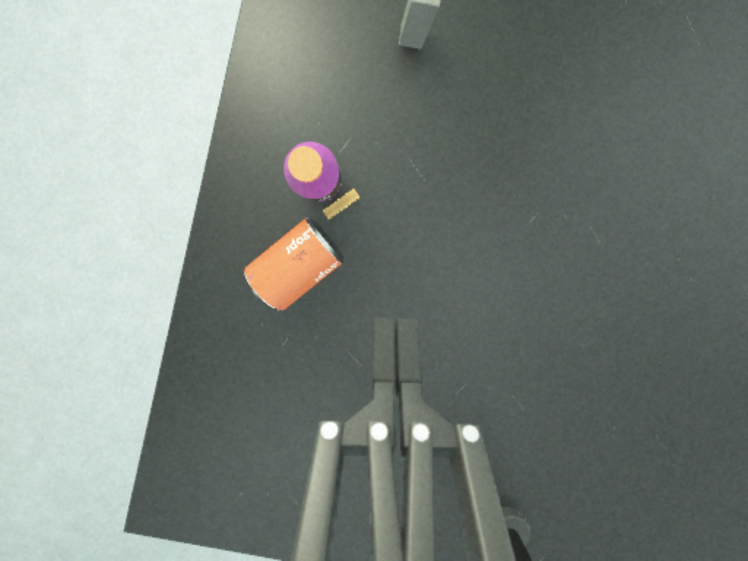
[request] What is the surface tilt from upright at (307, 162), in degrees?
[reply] 90
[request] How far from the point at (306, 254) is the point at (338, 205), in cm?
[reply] 9.1
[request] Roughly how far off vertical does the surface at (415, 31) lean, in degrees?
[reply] 0
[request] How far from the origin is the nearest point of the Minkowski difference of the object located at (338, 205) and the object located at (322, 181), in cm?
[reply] 0.6
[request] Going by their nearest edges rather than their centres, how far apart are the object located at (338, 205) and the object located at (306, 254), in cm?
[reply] 1.5
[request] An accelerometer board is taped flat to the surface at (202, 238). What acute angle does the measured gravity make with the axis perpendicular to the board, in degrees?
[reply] 0
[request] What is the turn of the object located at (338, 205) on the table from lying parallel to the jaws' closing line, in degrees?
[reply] 35
